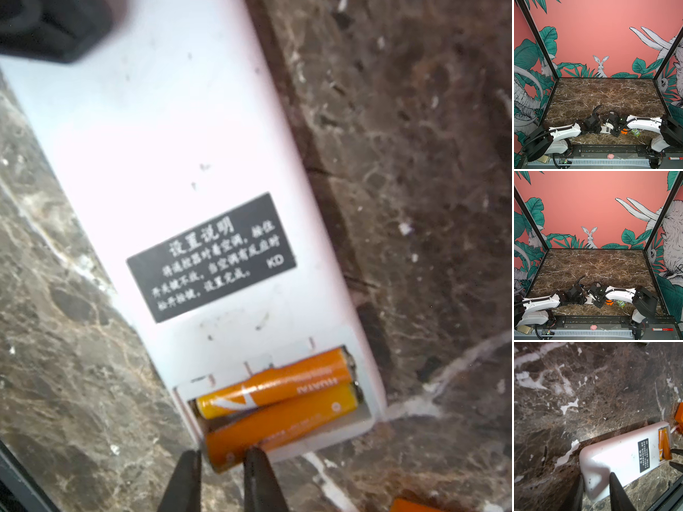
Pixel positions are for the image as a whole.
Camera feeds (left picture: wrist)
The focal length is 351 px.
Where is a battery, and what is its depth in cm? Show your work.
Position in the image: (287, 422)
Endpoints: (272, 404), (289, 443)
Apparent size = √((289 − 272)² + (443 − 404)²) = 43 px
Physical size ≈ 1.1 cm
Depth = focal length × physical size / apparent size = 351 × 1.1 / 43 = 9.0 cm
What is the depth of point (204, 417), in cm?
9.7
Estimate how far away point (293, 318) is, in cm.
8.4
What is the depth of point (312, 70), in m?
0.084
